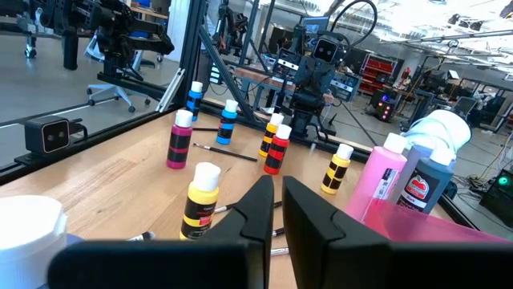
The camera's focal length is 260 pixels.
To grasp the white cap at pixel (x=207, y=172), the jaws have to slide left.
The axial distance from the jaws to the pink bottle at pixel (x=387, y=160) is 24.9 cm.
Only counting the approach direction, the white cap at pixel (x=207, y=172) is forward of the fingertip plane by 15.3 cm.
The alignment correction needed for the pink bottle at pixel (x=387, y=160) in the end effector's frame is 18.2 cm right and 10.2 cm down.
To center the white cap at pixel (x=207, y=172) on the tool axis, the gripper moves 6.2 cm left and 7.2 cm down.
